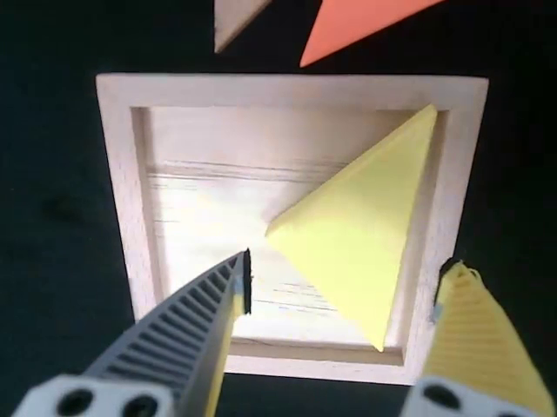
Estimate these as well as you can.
depth of the square wooden tray at <287, 87>
Answer in a sentence.

I'd say 12.9 cm.

depth of the point at <31, 28>
Answer in a sentence.

I'd say 13.2 cm.

depth of the large yellow triangle at <356, 234>
Answer in a sentence.

I'd say 13.5 cm.

depth of the point at <102, 288>
Answer in a sentence.

I'd say 17.1 cm.

depth of the point at <224, 114>
Answer in a sentence.

I'd say 13.5 cm.

depth of the point at <486, 321>
Answer in a sentence.

I'd say 9.8 cm.

Does the point at <399, 236> or the point at <290, 326> sit farther from the camera? Tell me briefly.

The point at <290, 326>, by depth.

